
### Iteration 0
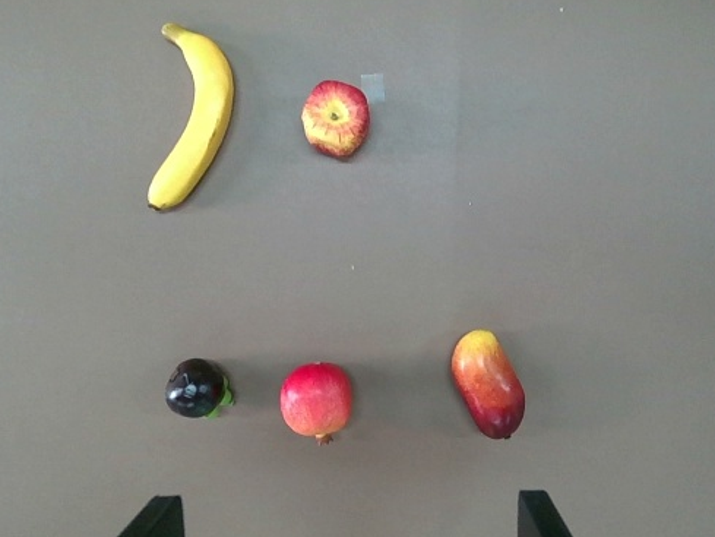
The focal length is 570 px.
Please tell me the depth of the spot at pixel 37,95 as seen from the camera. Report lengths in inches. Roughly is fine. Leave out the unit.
25
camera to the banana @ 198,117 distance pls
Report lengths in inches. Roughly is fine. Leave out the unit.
23
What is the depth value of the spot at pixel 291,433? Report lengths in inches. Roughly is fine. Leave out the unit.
26

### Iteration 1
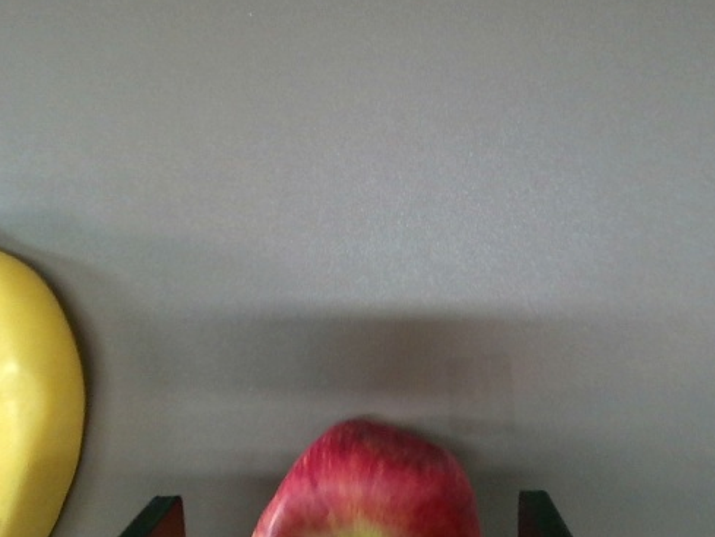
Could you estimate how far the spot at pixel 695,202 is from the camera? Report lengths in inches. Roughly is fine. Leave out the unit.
8
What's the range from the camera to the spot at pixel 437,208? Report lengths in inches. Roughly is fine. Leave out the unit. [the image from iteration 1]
8
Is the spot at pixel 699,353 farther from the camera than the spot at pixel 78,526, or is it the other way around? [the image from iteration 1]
spot at pixel 78,526
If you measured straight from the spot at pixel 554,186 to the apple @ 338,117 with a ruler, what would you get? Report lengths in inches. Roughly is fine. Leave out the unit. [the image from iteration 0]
10
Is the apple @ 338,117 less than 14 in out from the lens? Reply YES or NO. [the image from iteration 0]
NO
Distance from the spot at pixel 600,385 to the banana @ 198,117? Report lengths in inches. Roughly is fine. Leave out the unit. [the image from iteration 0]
21
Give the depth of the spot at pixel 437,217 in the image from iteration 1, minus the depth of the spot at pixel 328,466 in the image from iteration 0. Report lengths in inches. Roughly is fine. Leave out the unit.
-18
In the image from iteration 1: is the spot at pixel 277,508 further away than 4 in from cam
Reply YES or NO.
YES
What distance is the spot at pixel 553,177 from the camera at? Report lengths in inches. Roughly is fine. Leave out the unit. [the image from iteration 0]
24
